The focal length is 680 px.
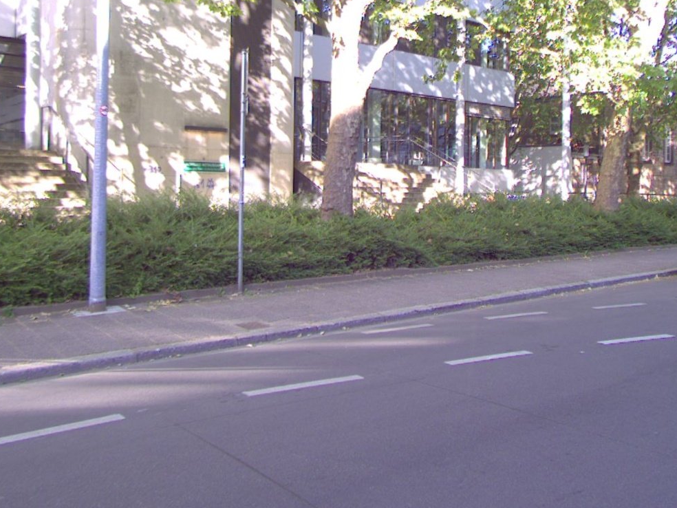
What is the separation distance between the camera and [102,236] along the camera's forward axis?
931cm

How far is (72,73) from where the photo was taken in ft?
53.0

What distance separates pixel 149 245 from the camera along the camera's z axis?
9.11 metres

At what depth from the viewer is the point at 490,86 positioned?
108 feet

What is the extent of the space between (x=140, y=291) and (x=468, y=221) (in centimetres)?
702

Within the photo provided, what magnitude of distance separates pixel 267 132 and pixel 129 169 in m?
4.24

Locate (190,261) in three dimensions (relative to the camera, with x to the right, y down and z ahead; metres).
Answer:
(-1.96, 0.09, 9.06)

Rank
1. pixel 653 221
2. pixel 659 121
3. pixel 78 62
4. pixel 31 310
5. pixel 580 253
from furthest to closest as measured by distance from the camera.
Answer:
1. pixel 659 121
2. pixel 653 221
3. pixel 78 62
4. pixel 580 253
5. pixel 31 310

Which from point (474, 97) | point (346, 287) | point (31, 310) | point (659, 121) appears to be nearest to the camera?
point (31, 310)

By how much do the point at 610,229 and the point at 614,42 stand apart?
4.12 meters

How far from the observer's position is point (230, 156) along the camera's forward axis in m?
18.4

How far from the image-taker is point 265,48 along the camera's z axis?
61.6 feet

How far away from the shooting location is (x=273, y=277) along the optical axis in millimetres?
9986

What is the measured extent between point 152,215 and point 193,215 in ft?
2.42

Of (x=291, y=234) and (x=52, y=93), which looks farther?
(x=52, y=93)

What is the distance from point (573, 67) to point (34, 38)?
43.9ft

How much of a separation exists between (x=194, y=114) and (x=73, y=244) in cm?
962

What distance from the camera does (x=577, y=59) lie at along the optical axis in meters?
15.0

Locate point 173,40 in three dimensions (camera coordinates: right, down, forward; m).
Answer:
(-4.23, -5.25, 17.05)

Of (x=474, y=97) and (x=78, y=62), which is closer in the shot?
(x=78, y=62)

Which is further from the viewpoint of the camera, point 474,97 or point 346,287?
point 474,97

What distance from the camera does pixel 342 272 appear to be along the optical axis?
10.7m

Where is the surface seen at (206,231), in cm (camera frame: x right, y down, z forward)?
(-192, -32, 991)
